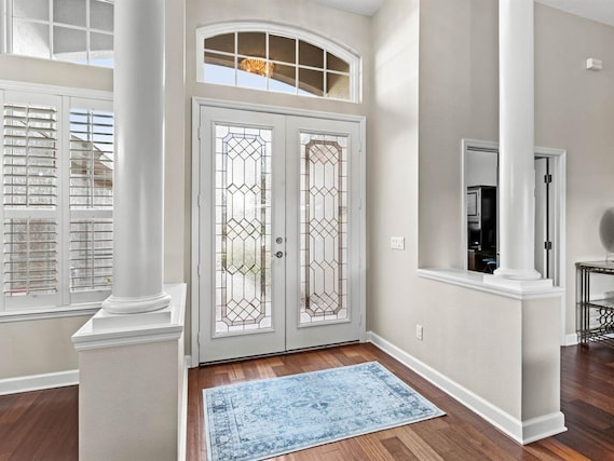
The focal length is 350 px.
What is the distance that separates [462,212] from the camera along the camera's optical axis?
3252 mm

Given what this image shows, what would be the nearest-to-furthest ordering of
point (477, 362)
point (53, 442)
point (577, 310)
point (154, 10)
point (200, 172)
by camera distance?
point (154, 10), point (53, 442), point (477, 362), point (200, 172), point (577, 310)

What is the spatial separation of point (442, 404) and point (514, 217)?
143 centimetres

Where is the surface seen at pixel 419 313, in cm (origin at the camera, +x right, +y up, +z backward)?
(100, -74, -309)

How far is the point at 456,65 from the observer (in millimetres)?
3243

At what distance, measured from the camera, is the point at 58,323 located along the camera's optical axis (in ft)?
9.10

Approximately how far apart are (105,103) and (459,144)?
3.11 metres

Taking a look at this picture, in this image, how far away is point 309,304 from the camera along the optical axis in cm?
360

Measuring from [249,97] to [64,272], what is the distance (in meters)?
2.19

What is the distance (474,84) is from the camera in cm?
333

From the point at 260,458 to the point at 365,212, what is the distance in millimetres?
2502

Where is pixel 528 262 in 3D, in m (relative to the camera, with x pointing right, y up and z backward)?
(1.52, -0.22, -2.38)

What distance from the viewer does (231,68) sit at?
335 centimetres

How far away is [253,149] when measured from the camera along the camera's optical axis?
3.37 m

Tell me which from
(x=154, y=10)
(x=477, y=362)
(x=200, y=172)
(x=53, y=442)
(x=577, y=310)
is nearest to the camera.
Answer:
(x=154, y=10)

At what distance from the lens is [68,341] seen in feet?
9.15

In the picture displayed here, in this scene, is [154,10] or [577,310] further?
[577,310]

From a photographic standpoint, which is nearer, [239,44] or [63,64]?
[63,64]

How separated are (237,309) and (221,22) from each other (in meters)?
2.70

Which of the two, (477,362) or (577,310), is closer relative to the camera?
(477,362)

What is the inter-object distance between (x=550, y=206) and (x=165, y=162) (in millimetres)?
3906

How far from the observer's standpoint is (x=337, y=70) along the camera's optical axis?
3779 mm

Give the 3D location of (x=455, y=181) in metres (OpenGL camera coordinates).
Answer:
(1.39, 0.45, -3.25)
